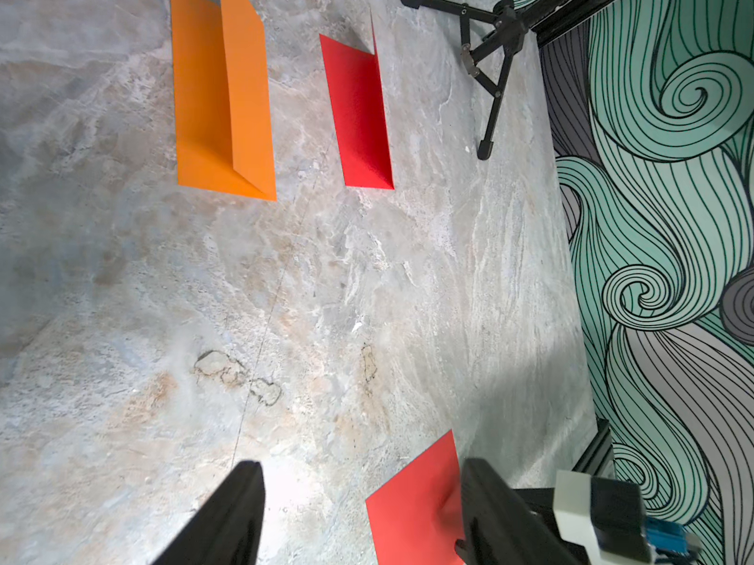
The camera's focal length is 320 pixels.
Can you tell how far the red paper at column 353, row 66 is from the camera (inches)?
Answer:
Looks like 11.3 inches.
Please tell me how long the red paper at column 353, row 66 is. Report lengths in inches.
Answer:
I'd say 4.7 inches.
